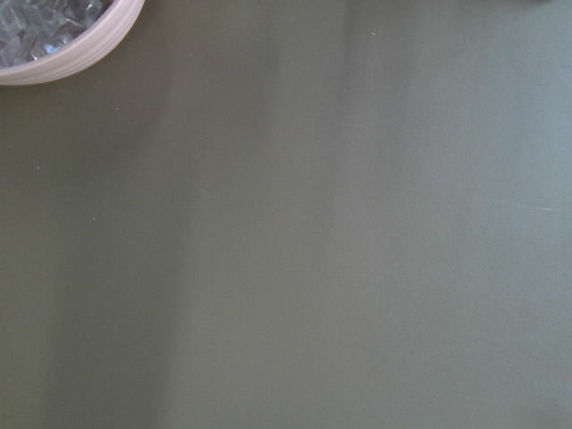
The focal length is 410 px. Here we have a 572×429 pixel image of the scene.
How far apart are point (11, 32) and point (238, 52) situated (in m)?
0.16

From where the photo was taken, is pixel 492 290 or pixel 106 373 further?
pixel 492 290

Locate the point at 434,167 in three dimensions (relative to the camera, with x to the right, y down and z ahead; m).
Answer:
(0.123, -0.038, 0.345)

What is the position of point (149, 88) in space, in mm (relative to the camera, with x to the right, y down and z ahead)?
(-109, -99, 329)

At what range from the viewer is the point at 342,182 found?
0.34 meters

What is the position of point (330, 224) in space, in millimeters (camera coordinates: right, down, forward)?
(35, 10, 339)

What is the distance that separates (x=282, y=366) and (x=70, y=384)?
167 millimetres

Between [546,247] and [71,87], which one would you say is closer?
[71,87]

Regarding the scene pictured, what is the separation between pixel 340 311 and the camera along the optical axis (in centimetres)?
33.8

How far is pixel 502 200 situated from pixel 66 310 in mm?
366

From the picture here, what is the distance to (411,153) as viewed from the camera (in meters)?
0.34

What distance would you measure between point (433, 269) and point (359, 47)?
0.19m

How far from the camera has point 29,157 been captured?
32.2 centimetres

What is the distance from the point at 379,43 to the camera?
34.3 cm

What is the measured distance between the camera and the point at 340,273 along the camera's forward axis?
339mm

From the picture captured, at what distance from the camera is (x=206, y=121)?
1.090ft

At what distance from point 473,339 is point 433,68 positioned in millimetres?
229

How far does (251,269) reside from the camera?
334mm

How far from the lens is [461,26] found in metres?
0.35

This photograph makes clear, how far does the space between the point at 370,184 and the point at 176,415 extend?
24.2 cm
